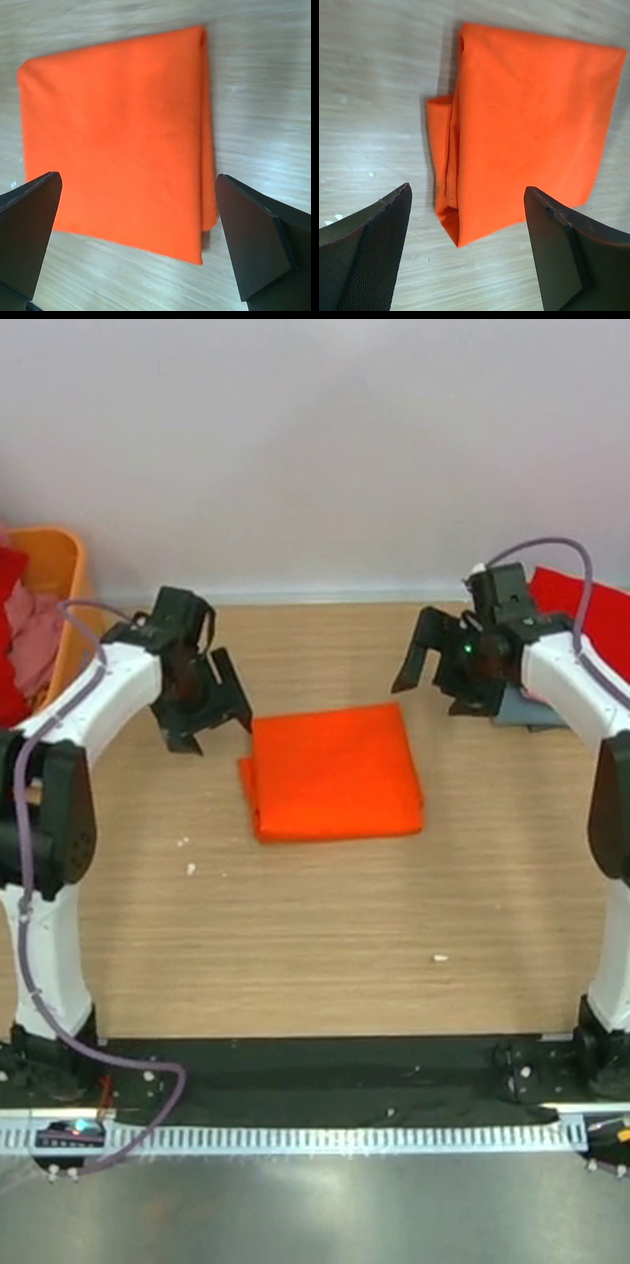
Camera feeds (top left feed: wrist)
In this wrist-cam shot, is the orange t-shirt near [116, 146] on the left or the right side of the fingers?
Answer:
left
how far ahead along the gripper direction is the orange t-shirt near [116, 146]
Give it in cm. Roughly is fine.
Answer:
9
